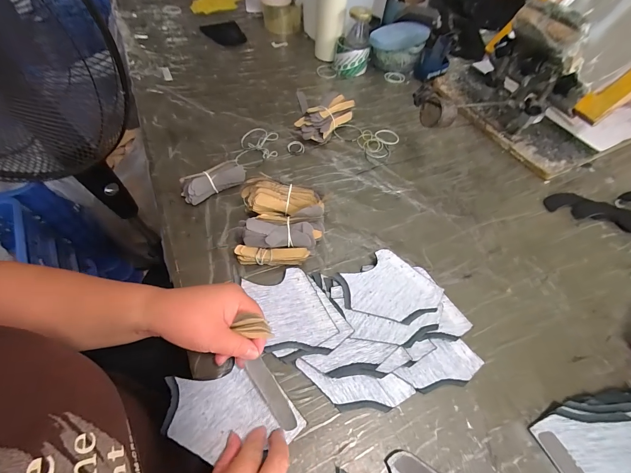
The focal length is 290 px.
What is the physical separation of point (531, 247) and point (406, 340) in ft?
0.90

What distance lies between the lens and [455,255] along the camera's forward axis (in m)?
0.44

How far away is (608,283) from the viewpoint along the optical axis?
42.5cm

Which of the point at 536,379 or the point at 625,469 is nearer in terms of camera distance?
the point at 625,469

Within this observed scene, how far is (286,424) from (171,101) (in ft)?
2.04

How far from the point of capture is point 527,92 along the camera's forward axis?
0.56 metres

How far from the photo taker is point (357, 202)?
19.44 inches

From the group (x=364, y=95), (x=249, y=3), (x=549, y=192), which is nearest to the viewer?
(x=549, y=192)

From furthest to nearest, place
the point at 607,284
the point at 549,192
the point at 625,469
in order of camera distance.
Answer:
the point at 549,192 > the point at 607,284 > the point at 625,469

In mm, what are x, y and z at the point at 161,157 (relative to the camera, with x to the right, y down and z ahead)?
(-270, -139, 515)

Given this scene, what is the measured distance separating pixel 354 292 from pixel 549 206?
396 millimetres

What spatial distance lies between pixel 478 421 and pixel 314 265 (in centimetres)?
26.1

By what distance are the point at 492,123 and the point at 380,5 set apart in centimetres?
47.1

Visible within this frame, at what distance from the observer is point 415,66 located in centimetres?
71.6

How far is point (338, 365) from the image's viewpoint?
0.33 metres

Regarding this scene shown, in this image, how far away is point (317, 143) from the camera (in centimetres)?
56.0

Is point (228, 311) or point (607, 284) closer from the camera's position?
point (228, 311)

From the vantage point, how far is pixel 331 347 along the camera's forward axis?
34.3 cm

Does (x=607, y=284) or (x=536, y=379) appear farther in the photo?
(x=607, y=284)

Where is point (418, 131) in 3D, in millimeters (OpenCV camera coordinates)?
(213, -219, 608)

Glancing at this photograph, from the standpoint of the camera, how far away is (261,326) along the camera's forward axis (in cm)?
30.3

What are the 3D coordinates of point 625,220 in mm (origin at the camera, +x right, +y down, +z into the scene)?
(516, -27, 488)

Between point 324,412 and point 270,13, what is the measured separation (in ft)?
2.99
